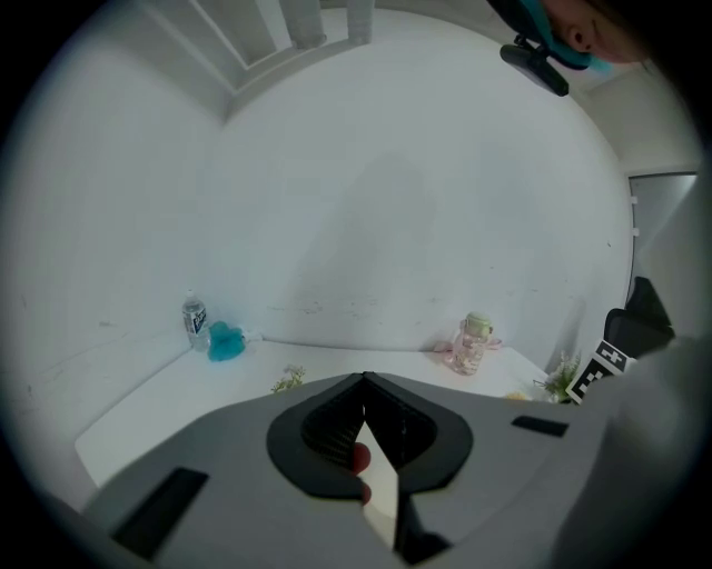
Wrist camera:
Estimate how far from the lens point (287,315) is.
52.9cm
Estimate how far from the lens point (498,283) is.
50.3cm
Estimate how far from the lens point (482,156) is.
40.7cm
